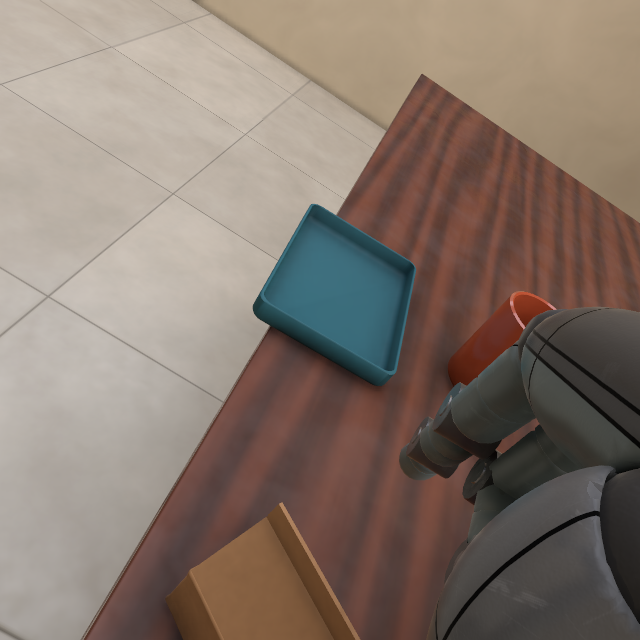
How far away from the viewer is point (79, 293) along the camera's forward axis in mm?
1349

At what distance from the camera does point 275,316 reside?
1.495 feet

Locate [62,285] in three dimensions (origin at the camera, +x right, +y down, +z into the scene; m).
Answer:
(-0.608, -0.081, 1.341)

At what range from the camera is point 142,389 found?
4.134 feet

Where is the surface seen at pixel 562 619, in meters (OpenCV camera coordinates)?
(0.032, 0.040, 0.076)

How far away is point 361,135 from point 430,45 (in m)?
0.52

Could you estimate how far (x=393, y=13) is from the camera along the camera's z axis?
2659 mm

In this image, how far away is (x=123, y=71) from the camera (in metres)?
2.11

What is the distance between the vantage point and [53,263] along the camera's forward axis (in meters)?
1.37

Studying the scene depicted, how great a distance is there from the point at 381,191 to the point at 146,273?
3.068ft

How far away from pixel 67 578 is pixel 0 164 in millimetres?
1091

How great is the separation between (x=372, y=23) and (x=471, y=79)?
0.54 meters

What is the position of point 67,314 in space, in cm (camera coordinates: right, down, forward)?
(-57.5, -1.3, 129.5)

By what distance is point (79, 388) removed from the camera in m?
1.19

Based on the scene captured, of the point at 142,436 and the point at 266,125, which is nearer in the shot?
the point at 142,436

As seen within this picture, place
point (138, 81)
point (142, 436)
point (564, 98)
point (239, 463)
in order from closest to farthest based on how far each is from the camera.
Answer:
1. point (239, 463)
2. point (142, 436)
3. point (138, 81)
4. point (564, 98)

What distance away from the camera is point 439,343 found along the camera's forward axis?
0.57 metres

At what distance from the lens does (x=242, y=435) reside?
1.260ft

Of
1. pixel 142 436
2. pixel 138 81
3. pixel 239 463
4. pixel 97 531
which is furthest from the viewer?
pixel 138 81

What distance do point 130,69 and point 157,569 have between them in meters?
2.22

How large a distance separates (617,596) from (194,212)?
70.04 inches

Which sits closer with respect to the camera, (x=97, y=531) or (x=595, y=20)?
(x=97, y=531)

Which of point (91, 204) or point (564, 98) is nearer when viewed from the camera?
point (91, 204)
